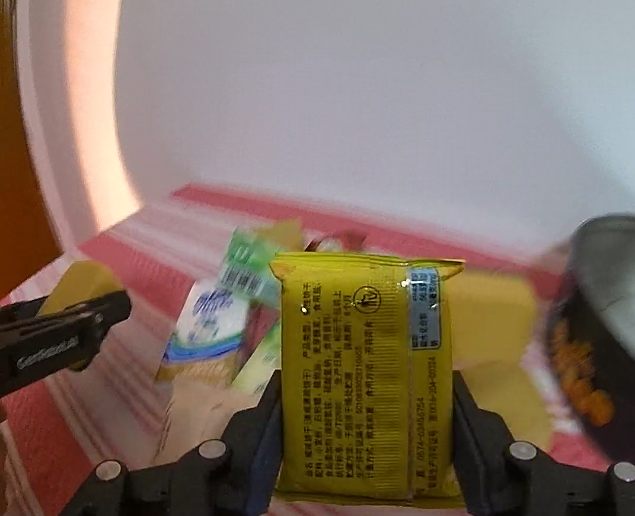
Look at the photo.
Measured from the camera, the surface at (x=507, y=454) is 6cm away.
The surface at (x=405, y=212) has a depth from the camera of 39cm.
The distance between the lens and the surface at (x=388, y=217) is 41cm.
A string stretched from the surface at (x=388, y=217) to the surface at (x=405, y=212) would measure 2cm.
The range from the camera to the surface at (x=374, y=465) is 9cm.
